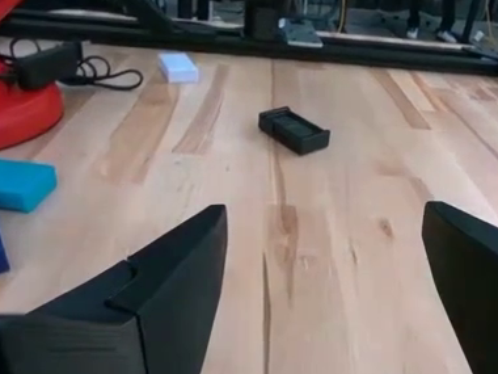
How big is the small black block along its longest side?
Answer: It's about 6.8 cm long.
